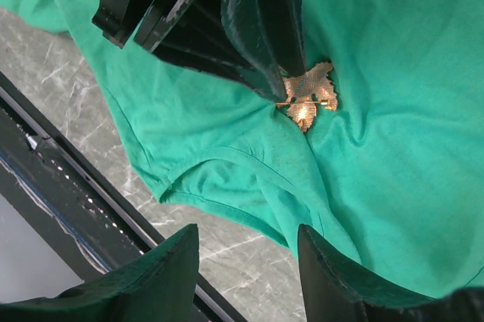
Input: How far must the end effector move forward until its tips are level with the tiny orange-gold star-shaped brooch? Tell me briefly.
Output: 3.9 inches forward.
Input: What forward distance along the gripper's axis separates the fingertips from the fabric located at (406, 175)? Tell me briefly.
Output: Approximately 2.0 inches.
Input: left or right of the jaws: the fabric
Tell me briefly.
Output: Easy: right.
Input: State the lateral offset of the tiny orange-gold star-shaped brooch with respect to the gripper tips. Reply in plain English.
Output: 1.5 inches to the right to line up with the tiny orange-gold star-shaped brooch.
